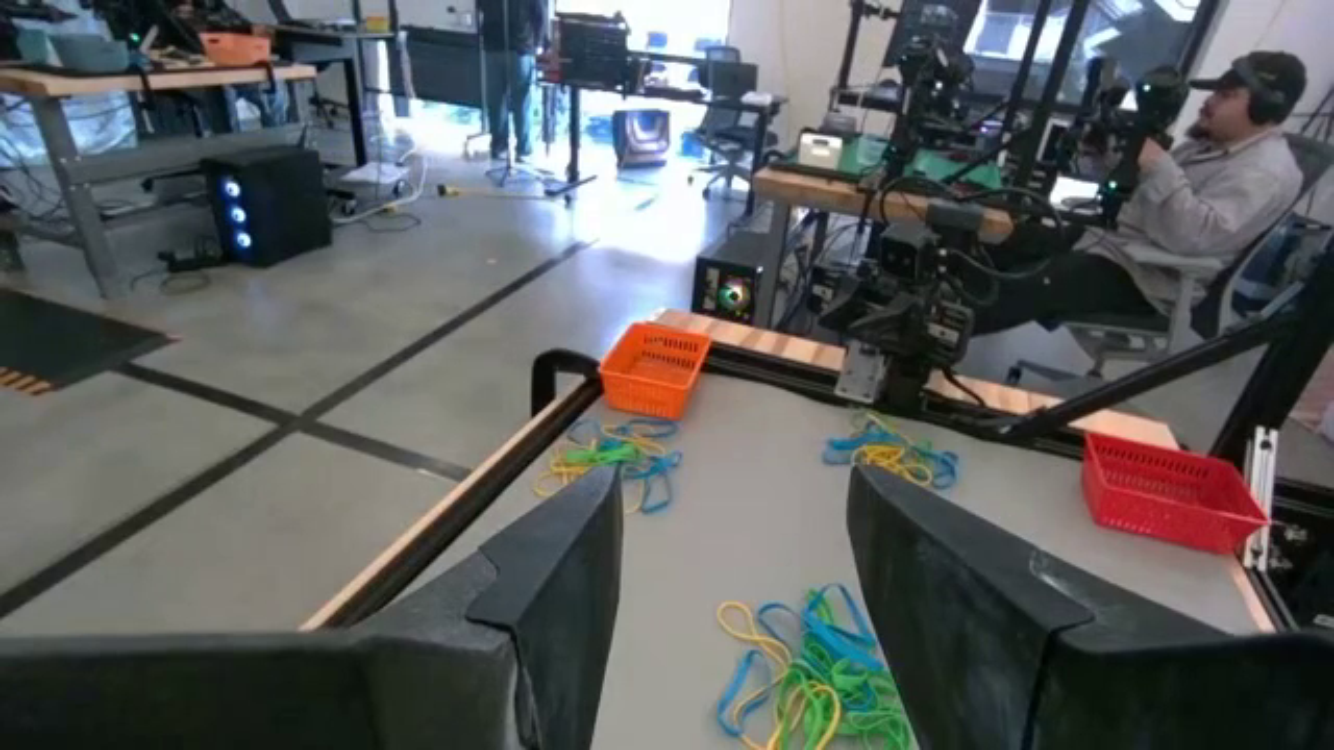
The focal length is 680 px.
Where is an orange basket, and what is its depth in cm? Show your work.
Position in the image: (655, 357)
Edges: (604, 360), (694, 379)
Size in pixels = sqrt((694 - 604)**2 + (379 - 360)**2) = 92 px
Actual size ~ 12.2 cm
Distance from the camera = focal length * actual size / size in pixels = 680 * 12.2 / 92 = 90.2 cm
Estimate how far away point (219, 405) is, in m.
2.133
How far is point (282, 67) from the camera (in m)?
2.907
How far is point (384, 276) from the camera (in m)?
3.110
